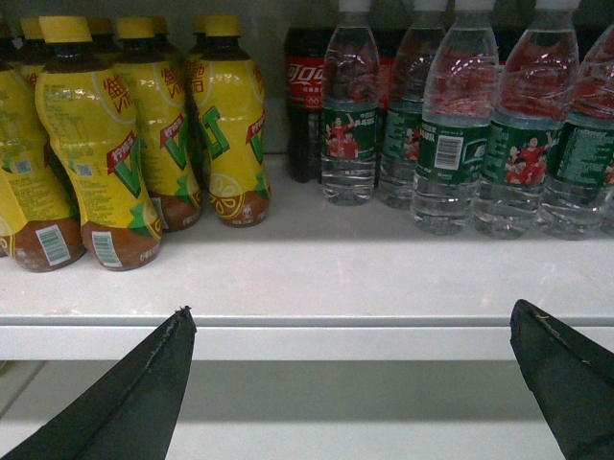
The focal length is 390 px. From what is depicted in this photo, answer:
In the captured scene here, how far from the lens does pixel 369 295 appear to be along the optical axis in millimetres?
324

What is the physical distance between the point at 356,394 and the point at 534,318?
469mm

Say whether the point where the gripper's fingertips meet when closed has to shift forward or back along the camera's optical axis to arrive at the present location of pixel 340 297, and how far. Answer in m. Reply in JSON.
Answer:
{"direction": "forward", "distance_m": 0.221}

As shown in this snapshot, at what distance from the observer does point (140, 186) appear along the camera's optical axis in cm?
33.2

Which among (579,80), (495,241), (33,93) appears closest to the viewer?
(33,93)

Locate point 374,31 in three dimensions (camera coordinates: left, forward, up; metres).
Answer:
(-0.063, 0.415, 0.227)

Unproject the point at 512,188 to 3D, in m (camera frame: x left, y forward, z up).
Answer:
(-0.187, 0.365, 0.049)

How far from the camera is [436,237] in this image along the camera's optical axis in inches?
15.89

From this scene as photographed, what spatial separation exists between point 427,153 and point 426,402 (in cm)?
33.1

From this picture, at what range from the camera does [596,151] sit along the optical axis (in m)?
0.344

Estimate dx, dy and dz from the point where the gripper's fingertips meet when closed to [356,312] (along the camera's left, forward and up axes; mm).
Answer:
(-23, 205, -35)

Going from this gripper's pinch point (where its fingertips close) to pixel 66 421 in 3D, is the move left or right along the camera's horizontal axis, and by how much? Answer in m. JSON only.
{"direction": "left", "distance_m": 0.050}

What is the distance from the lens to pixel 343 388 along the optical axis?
1.725ft

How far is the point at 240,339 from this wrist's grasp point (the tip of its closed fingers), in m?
0.215

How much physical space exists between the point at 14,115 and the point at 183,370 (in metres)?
0.301

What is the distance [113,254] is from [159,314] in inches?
2.98

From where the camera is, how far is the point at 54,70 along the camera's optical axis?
0.879 ft

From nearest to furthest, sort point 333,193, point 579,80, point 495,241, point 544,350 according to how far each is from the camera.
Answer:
point 544,350, point 579,80, point 495,241, point 333,193

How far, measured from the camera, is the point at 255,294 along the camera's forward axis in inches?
12.79

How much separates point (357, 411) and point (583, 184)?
1.203ft

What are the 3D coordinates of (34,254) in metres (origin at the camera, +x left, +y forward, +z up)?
(0.244, 0.331, -0.012)

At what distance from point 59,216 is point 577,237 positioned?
0.495 meters

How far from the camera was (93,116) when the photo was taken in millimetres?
277

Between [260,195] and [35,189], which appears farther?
[260,195]

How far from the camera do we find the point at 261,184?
405 millimetres

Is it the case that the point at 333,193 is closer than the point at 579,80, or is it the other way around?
the point at 579,80

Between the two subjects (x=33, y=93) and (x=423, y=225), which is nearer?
(x=33, y=93)
